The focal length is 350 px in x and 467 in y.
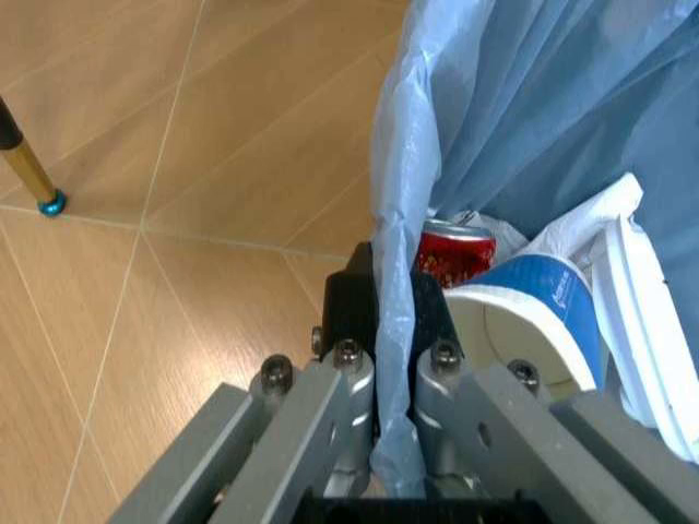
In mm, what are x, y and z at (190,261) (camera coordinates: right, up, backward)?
(-217, 1, -480)

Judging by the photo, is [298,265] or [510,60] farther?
[298,265]

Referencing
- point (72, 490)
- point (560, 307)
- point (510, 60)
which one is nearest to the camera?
point (560, 307)

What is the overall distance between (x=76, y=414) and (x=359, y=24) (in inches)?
23.84

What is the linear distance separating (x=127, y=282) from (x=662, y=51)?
1.753 feet

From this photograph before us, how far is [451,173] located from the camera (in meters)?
0.191

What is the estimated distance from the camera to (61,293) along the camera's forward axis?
0.451 metres

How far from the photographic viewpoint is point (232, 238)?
495mm

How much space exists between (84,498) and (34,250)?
25.2cm

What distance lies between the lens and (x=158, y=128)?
0.535 m

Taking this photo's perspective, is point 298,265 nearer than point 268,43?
Yes

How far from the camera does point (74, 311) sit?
17.55 inches

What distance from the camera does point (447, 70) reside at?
121 mm

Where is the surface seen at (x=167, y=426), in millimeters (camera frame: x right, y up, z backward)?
(-220, -148, -423)

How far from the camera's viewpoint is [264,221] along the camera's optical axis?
1.663ft

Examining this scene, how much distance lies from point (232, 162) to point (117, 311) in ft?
0.710

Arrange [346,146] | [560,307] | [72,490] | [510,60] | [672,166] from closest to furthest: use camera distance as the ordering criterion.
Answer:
1. [560,307]
2. [510,60]
3. [672,166]
4. [72,490]
5. [346,146]

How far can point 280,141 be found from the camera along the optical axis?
547 mm

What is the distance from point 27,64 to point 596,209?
75.7cm

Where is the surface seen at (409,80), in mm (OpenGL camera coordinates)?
(17, 39, -102)

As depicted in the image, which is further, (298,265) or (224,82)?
(224,82)

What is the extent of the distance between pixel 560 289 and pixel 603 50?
0.080m

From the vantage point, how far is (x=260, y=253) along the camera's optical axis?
492 millimetres
